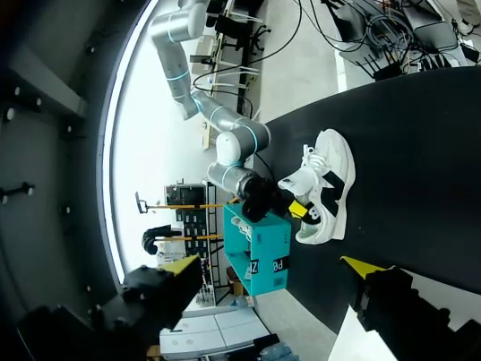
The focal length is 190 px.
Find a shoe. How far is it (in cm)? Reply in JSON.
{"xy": [320, 184], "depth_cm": 42.0}
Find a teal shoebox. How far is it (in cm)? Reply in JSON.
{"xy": [260, 260], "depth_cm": 63.2}
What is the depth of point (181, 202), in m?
2.76
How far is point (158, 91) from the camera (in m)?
2.64
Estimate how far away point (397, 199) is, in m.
0.32
